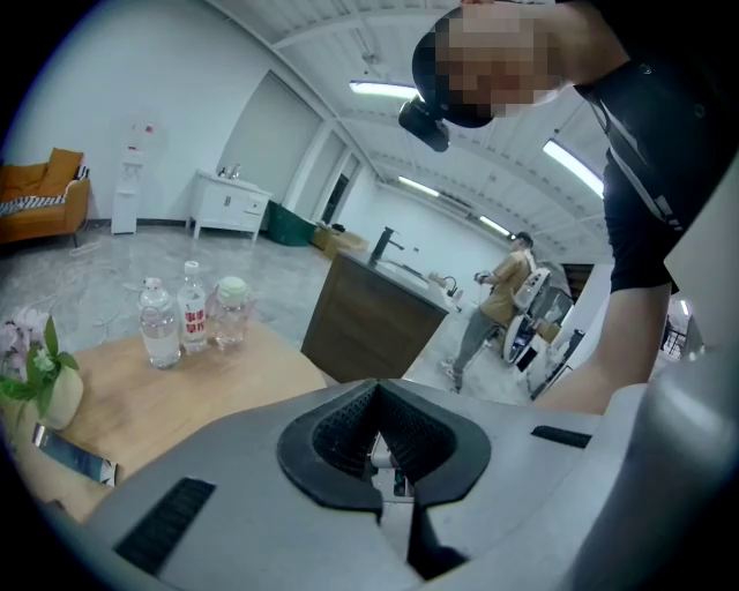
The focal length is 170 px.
Q: If you stretched a string from pixel x=346, y=337 straight to pixel x=341, y=342, how long would it be?
A: 0.04 metres.
Q: If you stretched a string from pixel x=476, y=202 straight to pixel x=238, y=367, how long would it be?
[A] 4.69 metres [B] 2.77 metres [C] 7.95 metres
A: [A] 4.69 metres
Q: If you stretched a string from pixel x=460, y=387 straight to pixel x=392, y=214, how long would it be?
[A] 1.54 metres [B] 4.42 metres [C] 2.61 metres [D] 0.91 metres
A: [B] 4.42 metres
